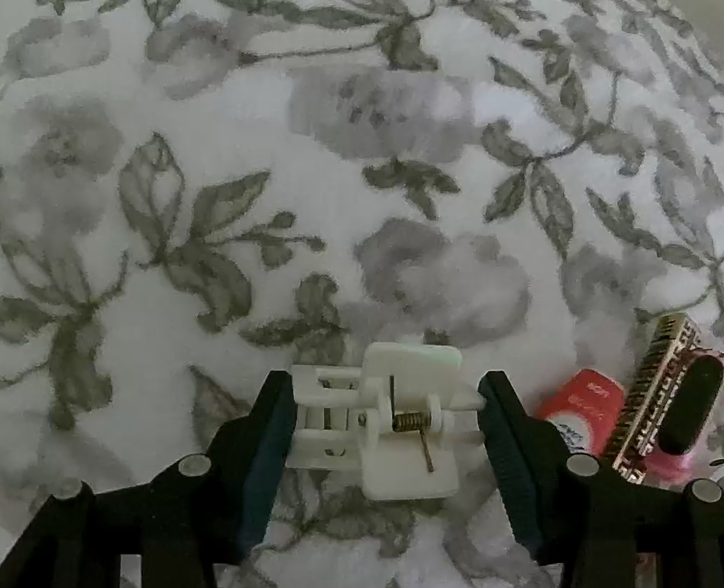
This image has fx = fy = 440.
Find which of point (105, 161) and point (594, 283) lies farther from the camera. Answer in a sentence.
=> From the camera's viewpoint, the farther of point (105, 161) and point (594, 283) is point (594, 283).
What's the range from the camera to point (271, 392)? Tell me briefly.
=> Along the camera's viewing axis, point (271, 392) is 4.2 in out.
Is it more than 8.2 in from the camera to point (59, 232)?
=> no
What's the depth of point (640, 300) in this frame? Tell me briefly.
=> By my estimate, point (640, 300) is 6.8 in from the camera.
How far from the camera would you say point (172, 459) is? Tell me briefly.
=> The camera's distance to point (172, 459) comes out to 5.1 in.
